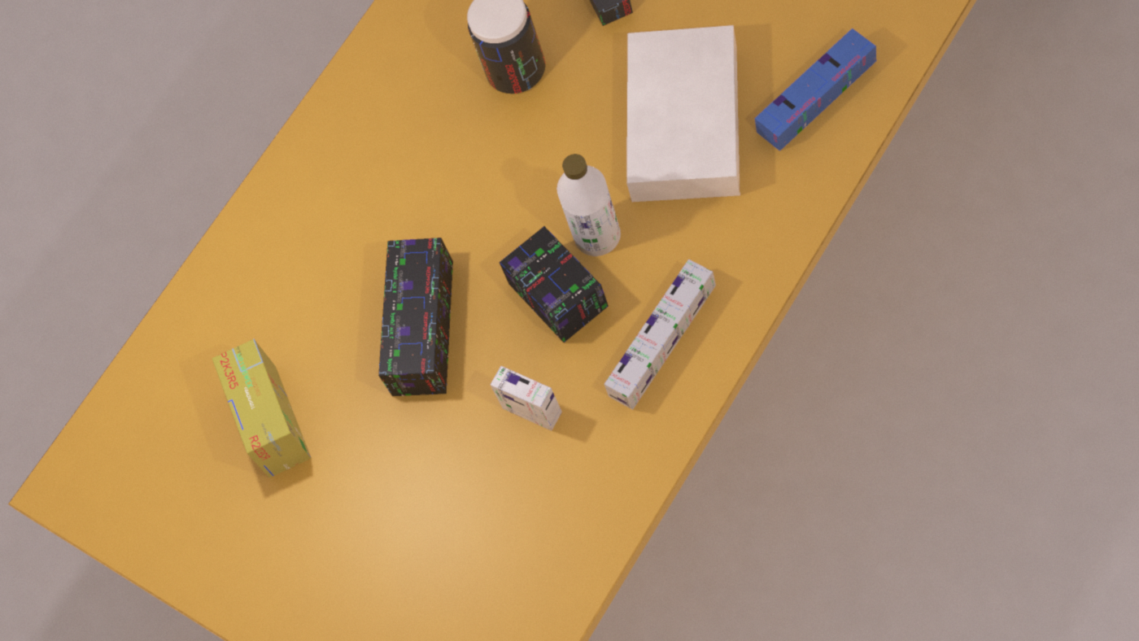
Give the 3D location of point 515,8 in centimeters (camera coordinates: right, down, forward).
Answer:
(-7.3, -41.8, 244.7)

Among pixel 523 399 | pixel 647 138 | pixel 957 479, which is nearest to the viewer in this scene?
pixel 523 399

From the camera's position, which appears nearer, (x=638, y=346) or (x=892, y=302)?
(x=638, y=346)

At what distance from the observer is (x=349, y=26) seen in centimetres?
341.7

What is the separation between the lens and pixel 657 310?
233.8 cm

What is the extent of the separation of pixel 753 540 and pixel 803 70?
0.79 m

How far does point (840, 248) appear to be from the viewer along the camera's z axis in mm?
3063

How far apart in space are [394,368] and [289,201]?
14.03 inches

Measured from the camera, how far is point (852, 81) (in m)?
2.47

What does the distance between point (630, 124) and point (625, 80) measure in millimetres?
117

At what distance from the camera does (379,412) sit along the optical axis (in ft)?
7.84

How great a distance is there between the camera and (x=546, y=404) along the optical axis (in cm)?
228.2

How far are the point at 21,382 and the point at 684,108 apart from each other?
4.639ft

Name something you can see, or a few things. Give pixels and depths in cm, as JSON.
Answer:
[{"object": "box", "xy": [416, 317], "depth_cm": 235.8}, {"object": "bottle", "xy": [587, 207], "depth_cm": 231.1}]

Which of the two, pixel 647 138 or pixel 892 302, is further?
pixel 892 302

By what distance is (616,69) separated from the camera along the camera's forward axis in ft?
8.37

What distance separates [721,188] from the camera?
2418mm

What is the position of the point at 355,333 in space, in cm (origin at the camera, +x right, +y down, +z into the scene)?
(-28.6, 1.7, 244.5)
